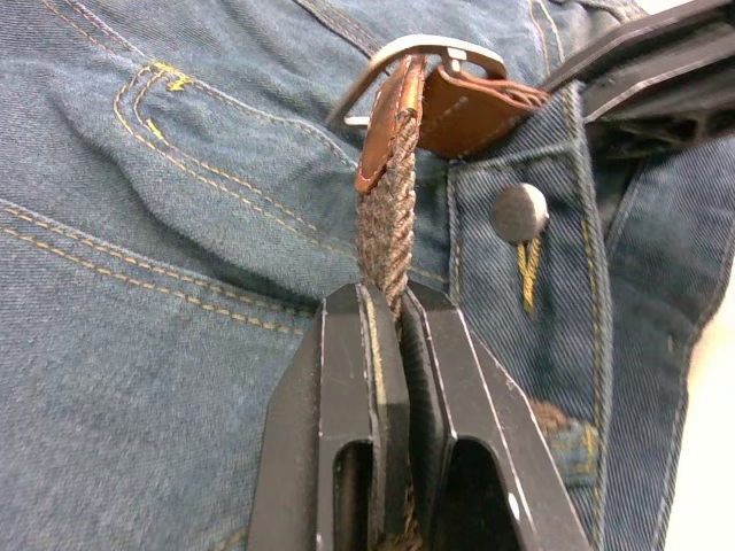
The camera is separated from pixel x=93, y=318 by 12.7 cm.
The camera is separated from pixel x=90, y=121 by 16.1 cm.
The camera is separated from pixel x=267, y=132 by 17.1 cm.
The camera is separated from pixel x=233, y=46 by 19.9 cm.
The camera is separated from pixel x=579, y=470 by 10.8 cm.
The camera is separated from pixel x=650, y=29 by 12.0 cm.
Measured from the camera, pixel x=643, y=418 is 13.5 cm away.
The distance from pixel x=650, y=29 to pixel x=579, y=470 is 11.5 cm.
